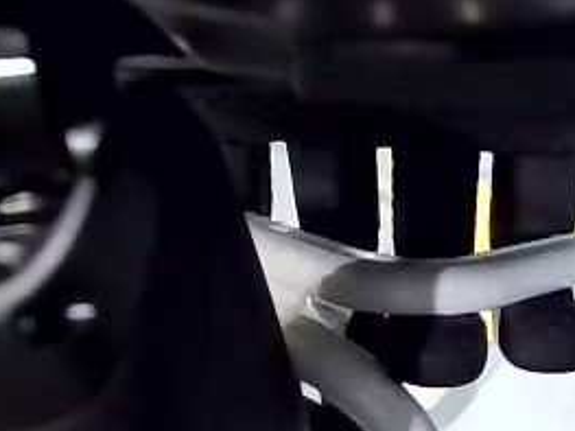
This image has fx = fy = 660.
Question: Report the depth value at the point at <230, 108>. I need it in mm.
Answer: 73

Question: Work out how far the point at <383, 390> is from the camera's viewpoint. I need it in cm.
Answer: 9.8

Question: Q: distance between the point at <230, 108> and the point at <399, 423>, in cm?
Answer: 5.4

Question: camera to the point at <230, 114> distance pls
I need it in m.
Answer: 0.075

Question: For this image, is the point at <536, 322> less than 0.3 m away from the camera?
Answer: yes

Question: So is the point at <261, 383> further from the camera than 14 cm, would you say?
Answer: no

